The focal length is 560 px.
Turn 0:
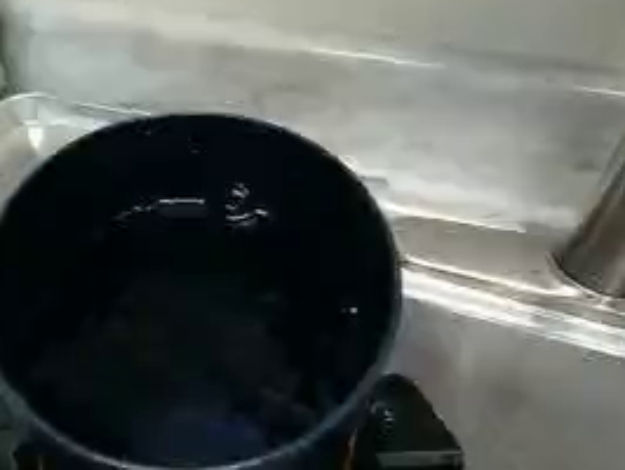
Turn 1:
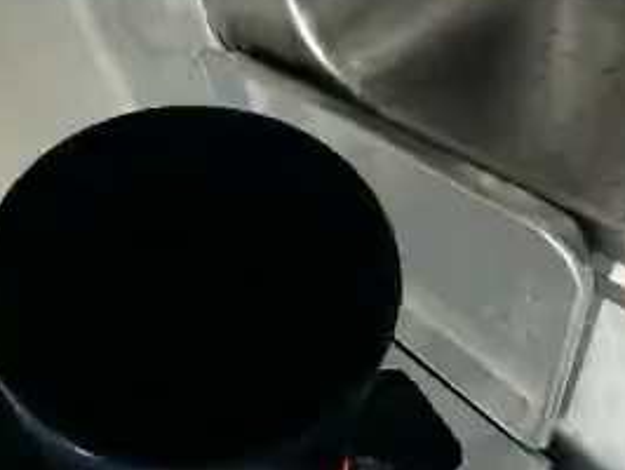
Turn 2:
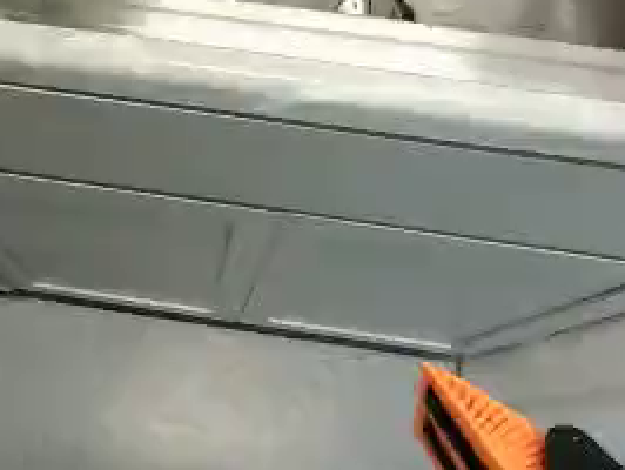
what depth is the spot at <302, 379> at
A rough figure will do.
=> The depth is 118 centimetres.
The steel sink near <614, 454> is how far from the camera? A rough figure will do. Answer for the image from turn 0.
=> Depth: 41 centimetres.
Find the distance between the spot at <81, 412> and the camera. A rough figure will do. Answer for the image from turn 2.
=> Depth: 106 centimetres.
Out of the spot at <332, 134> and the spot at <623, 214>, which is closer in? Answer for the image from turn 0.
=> The nearer one is the spot at <623, 214>.
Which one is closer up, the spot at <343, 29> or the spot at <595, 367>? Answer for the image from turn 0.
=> The closer one is the spot at <595, 367>.
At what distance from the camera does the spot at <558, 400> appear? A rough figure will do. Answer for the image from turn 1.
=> Somewhere near 37 centimetres.
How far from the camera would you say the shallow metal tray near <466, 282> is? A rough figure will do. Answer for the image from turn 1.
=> I'd estimate 40 centimetres.
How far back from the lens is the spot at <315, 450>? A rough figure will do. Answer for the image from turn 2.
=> It's 114 centimetres away.
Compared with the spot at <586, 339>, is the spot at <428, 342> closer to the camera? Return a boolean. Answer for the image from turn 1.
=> false
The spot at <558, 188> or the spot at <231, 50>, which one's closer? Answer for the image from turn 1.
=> It looks like the spot at <558, 188> is nearer.
